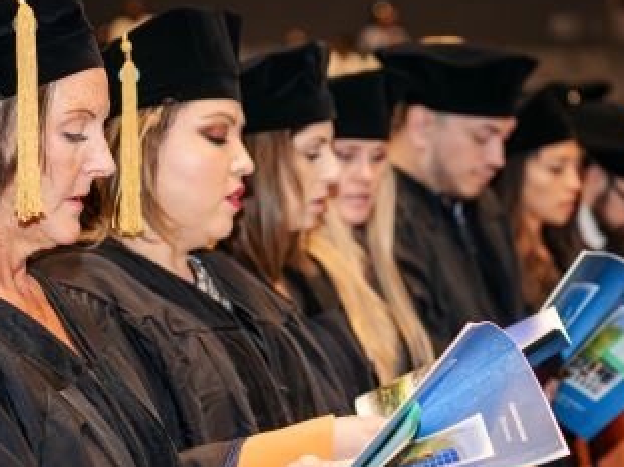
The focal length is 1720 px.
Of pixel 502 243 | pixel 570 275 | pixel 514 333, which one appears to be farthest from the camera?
pixel 502 243

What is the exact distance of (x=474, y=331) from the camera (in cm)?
249

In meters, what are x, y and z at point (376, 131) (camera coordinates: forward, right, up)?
(4.87, 0.18, 0.29)

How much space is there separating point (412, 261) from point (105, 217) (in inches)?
68.5

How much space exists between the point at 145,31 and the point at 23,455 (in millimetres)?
1375

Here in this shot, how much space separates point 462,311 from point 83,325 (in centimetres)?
230

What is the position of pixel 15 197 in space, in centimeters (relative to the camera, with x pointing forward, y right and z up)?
(269, -46, 6)

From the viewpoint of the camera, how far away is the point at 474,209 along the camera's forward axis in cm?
549

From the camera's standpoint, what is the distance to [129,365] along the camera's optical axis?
3.08m

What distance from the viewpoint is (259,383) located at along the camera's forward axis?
11.8ft

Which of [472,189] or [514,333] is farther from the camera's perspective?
[472,189]

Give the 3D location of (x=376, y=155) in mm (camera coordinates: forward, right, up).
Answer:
(4889, 182, 222)

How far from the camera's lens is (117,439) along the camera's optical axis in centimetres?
266

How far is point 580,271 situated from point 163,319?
97 cm

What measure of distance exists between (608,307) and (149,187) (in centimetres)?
116

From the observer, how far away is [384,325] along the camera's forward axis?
4658 mm

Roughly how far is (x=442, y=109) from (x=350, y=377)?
130 centimetres

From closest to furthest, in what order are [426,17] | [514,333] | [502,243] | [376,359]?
[514,333] < [376,359] < [502,243] < [426,17]

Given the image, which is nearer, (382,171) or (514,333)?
(514,333)

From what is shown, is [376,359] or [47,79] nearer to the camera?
[47,79]

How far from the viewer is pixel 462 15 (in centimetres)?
2077

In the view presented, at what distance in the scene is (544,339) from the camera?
9.98ft

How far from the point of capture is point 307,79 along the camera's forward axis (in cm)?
427
